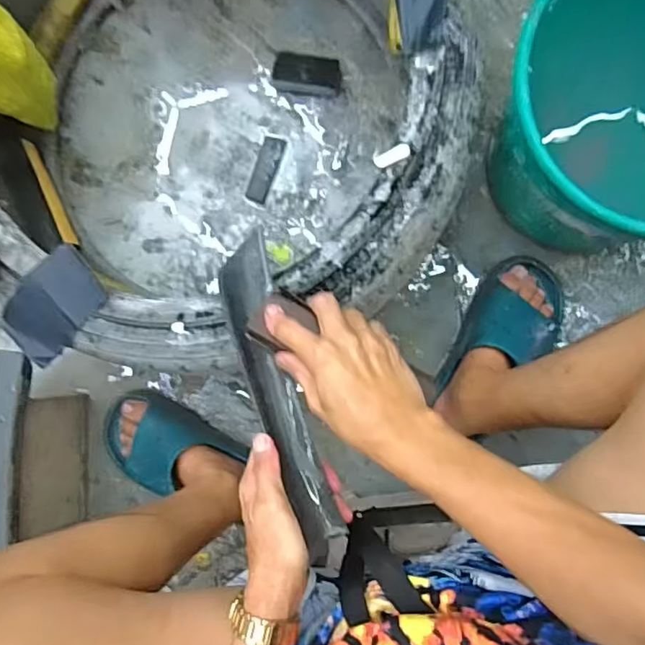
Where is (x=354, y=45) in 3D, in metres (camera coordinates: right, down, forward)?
(0.044, -0.352, 0.772)

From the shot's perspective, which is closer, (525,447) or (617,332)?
(617,332)

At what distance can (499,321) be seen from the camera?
69.3cm

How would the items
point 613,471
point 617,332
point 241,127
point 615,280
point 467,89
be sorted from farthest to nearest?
point 241,127, point 615,280, point 467,89, point 617,332, point 613,471

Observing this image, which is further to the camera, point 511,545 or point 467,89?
point 467,89

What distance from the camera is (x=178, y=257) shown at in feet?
2.61

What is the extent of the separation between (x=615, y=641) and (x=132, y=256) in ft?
2.29

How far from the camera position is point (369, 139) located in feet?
2.56

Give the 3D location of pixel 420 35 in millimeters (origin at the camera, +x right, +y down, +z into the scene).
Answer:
(92, -259, 548)

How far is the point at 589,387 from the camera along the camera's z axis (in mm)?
471

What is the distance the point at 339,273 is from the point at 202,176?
0.34 meters

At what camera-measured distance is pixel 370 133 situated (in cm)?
78.0

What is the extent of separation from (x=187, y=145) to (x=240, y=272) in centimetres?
35.8

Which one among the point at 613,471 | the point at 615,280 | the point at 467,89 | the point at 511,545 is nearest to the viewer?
the point at 511,545

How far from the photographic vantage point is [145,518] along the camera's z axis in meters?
0.53

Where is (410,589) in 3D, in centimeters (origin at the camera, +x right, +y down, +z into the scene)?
(7.0, 21.2, 43.5)

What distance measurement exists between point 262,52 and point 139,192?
24.6cm

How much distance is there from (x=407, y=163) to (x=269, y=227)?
0.918ft

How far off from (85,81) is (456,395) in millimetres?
641

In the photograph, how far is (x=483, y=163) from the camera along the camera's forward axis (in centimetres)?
75.8

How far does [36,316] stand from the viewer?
573mm

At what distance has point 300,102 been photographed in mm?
786

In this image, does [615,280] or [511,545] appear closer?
[511,545]
